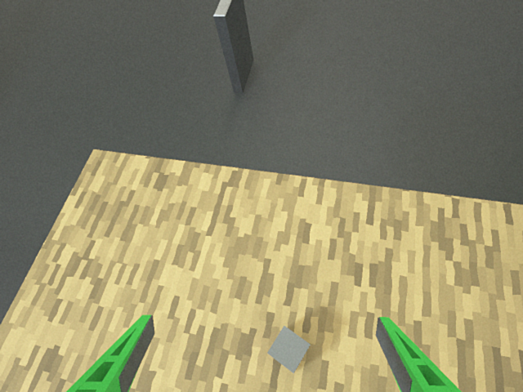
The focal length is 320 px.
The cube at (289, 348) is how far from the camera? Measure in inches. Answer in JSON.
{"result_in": 12.4}

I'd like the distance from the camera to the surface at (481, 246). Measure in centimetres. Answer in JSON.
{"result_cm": 36.6}

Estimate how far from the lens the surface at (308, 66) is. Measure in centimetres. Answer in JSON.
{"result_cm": 152.5}

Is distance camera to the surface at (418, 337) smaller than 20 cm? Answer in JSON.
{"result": false}

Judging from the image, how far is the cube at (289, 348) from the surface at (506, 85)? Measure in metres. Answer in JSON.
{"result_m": 1.543}

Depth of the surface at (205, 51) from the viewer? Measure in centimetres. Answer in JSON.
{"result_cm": 166.5}

